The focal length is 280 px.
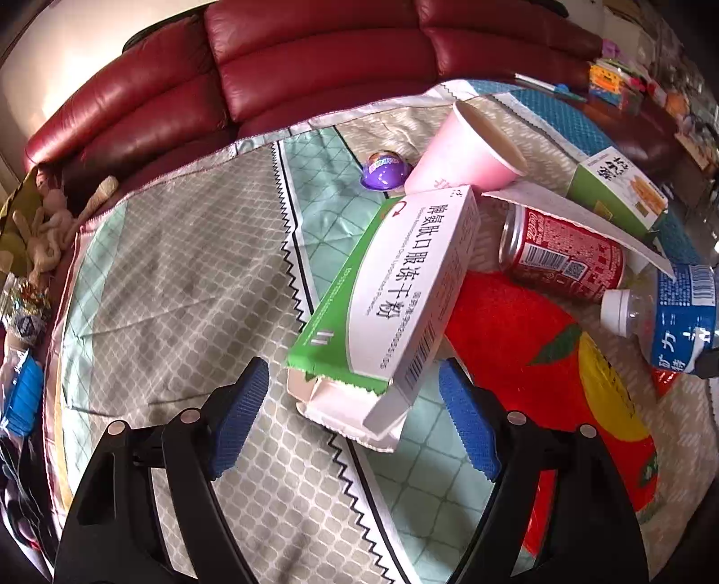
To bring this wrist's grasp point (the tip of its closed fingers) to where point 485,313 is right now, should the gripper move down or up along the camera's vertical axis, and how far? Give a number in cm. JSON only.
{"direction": "up", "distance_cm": 2.4}

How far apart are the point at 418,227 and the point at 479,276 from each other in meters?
0.049

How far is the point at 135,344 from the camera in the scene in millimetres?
189

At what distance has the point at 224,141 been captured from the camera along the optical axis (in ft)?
2.016

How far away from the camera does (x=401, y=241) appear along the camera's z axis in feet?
0.494

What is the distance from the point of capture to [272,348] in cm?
17.6

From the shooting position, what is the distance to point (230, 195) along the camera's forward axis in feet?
0.960

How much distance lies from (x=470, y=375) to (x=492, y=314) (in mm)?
35

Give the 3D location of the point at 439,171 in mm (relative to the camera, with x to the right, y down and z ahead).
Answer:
(62, -85, 175)

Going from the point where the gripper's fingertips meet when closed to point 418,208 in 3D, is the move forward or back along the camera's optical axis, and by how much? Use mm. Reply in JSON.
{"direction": "forward", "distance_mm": 36}

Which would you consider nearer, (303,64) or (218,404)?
(218,404)

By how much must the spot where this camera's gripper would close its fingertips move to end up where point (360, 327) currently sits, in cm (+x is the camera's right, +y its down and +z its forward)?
(0.4, -1.9, -0.9)

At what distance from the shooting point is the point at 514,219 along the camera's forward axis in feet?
0.496

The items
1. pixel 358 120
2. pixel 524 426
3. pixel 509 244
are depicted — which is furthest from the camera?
pixel 358 120

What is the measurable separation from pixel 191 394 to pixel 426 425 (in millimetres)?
154

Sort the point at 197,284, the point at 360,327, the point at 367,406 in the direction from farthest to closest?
1. the point at 197,284
2. the point at 360,327
3. the point at 367,406

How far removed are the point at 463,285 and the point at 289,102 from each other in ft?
2.598

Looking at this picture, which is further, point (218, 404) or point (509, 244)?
point (509, 244)

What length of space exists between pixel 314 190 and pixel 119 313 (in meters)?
0.241

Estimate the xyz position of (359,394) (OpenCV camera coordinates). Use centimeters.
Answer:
(0.3, 4.0, 10.2)

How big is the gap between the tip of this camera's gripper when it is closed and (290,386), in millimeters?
41

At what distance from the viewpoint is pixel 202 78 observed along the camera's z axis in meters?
0.572

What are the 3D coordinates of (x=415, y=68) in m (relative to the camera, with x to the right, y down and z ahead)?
(0.213, -0.744, 0.678)

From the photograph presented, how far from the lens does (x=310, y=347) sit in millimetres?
131

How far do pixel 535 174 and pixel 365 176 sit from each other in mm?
200

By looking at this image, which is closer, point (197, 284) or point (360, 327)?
point (360, 327)

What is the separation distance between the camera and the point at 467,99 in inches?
13.60
